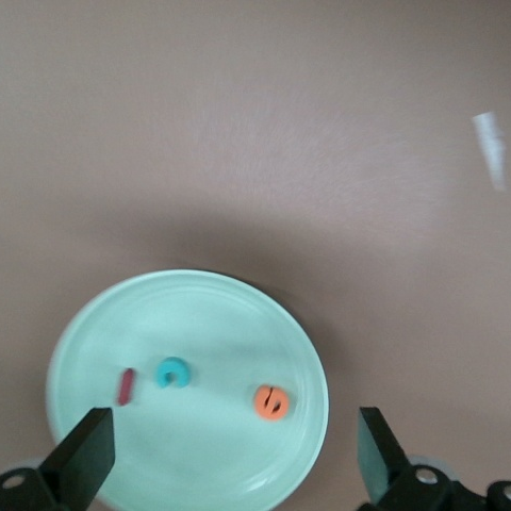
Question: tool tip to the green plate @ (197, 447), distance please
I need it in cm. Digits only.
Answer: 18.1

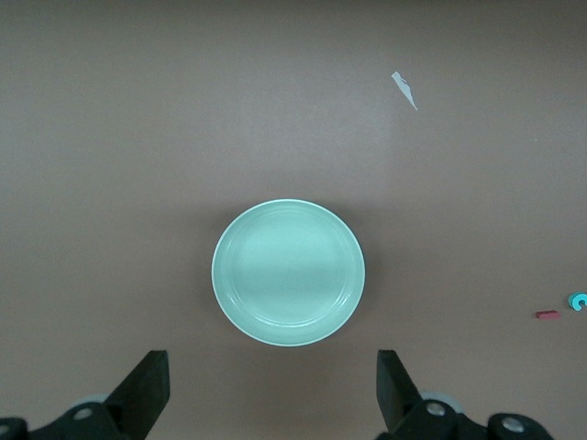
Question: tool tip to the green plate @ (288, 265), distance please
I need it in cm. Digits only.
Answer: 31.5

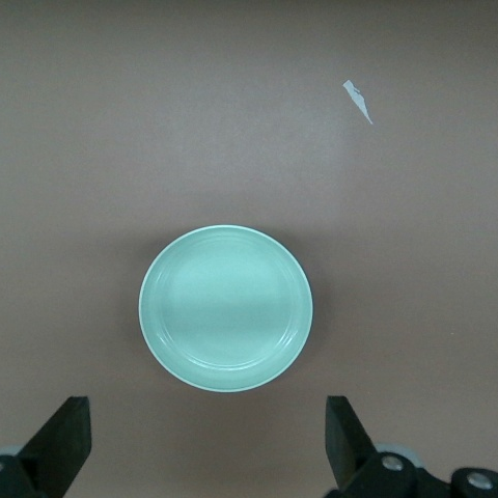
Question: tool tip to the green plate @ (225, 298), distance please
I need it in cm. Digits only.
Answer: 31.4

